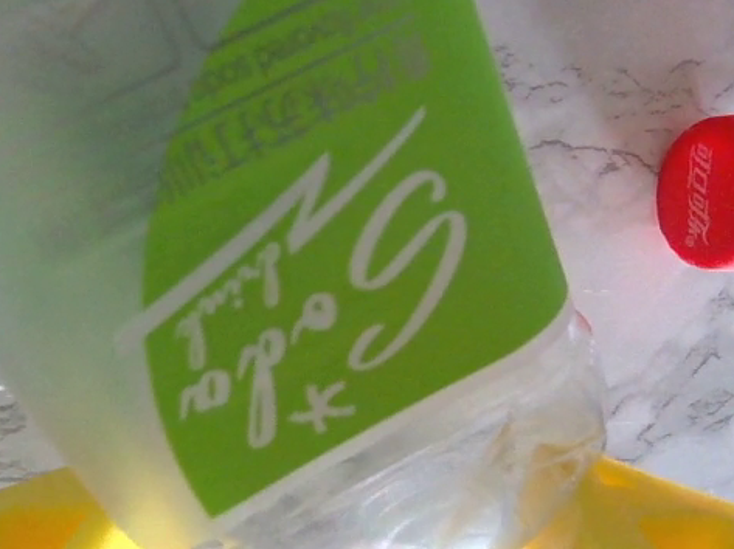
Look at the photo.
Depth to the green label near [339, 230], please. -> 6.2 centimeters.
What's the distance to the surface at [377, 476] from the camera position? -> 6.8 centimeters.
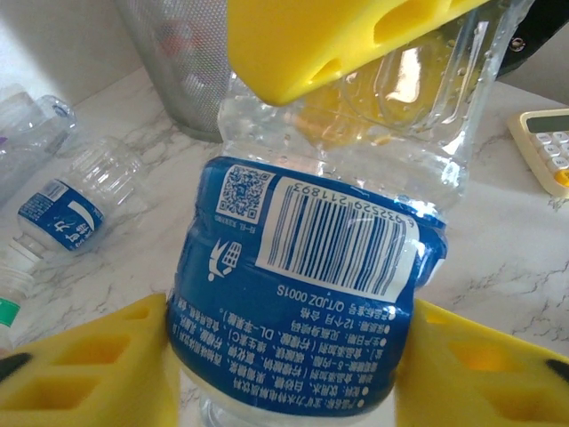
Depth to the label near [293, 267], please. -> 6.7 centimeters.
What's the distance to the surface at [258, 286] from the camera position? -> 6.7 centimeters.
